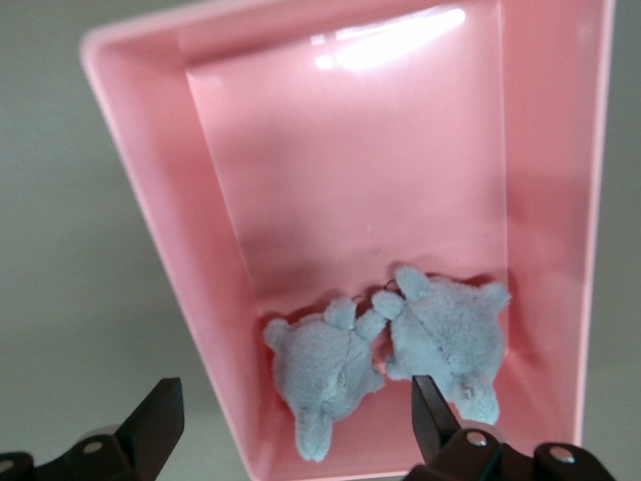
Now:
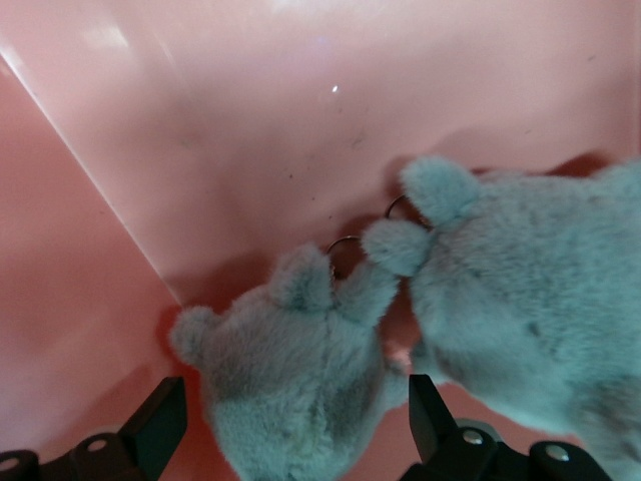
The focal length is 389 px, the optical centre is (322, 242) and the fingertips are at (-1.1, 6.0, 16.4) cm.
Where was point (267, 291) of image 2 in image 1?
[323, 316]
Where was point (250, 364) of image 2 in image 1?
[312, 349]
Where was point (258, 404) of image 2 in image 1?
[314, 368]
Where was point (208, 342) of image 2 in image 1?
[287, 337]
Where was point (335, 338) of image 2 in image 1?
[353, 343]
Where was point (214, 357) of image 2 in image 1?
[291, 345]
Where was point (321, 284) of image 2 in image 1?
[350, 316]
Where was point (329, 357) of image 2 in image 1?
[349, 352]
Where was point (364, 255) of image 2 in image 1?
[371, 306]
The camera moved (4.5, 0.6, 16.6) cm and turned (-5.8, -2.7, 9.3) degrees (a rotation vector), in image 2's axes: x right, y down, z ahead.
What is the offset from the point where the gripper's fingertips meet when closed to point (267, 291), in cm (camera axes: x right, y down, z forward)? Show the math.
Match in image 1: (323, 316)
Lens distortion: small
Corrected for the turn = (323, 316) rotated by (5.8, 2.7, -9.3) degrees = (350, 274)
Shift in x = 350 - 267 = 83 px
Pixels from centre = 350 - 322 = 28 px
Depth = (focal length * move right - pixels from centre * move ahead) / shift = (389 * 4.5 - 28 * 16.6) / 83 = (1750.5 - 464.8) / 83 = 1285.7 / 83 = 15.5 cm
Right of the camera = (x - centre x) * depth / focal length = (267 - 322) * 15.5 / 389 = -2.2 cm
Down from the camera = (y - centre y) * depth / focal length = (291 - 242) * 15.5 / 389 = 2.0 cm
Offset = (right, down, depth) - fingertips = (-2.2, 2.0, 15.5) - (-1.1, 6.0, 16.4) = (-1.1, -4.0, -0.9) cm
Between the fingers? no
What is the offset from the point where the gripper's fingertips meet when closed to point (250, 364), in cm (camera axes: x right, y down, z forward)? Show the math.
Match in image 1: (312, 349)
Lens distortion: small
Corrected for the turn = (312, 349) rotated by (5.8, 2.7, -9.3) degrees = (344, 307)
Shift in x = 344 - 250 = 94 px
Pixels from centre = 344 - 322 = 22 px
Depth = (focal length * move right - pixels from centre * move ahead) / shift = (389 * 4.5 - 22 * 16.6) / 94 = (1750.5 - 365.2) / 94 = 1385.3 / 94 = 14.7 cm
Right of the camera = (x - centre x) * depth / focal length = (250 - 322) * 14.7 / 389 = -2.7 cm
Down from the camera = (y - centre y) * depth / focal length = (364 - 242) * 14.7 / 389 = 4.6 cm
Offset = (right, down, depth) - fingertips = (-2.7, 4.6, 14.7) - (-1.1, 6.0, 16.4) = (-1.6, -1.4, -1.7) cm
Between the fingers? maybe
